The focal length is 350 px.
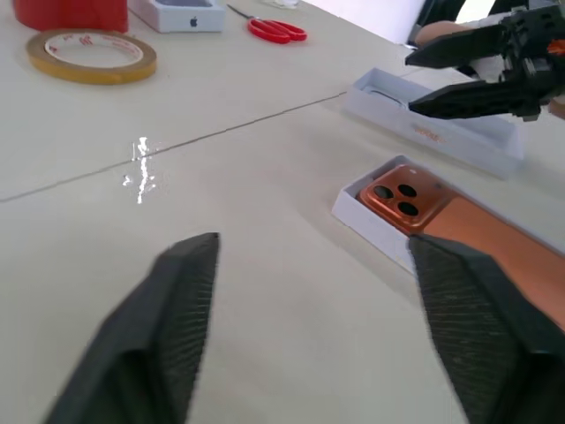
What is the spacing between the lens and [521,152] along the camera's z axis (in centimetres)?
37.1

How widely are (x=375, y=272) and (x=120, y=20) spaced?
0.408 metres

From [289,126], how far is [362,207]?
5.30 inches

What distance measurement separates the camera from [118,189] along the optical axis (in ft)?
0.737

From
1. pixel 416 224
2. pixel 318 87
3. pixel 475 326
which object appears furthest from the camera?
pixel 318 87

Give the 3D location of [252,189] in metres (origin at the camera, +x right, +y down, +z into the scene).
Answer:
(-0.022, -0.018, 0.252)

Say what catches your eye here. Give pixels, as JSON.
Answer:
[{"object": "lid", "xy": [440, 124]}]

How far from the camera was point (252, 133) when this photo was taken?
30.7 centimetres

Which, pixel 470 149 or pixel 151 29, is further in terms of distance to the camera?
pixel 151 29

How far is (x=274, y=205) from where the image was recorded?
0.245 metres

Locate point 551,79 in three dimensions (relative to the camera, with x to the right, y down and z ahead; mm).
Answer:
(185, -94, 238)

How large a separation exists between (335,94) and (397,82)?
3.53 inches

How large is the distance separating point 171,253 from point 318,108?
32.7cm

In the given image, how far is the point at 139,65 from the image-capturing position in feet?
1.112

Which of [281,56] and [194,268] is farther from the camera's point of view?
[281,56]

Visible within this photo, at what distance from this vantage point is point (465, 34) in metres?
0.282

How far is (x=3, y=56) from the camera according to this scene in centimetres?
31.3

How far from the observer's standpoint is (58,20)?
0.365 meters
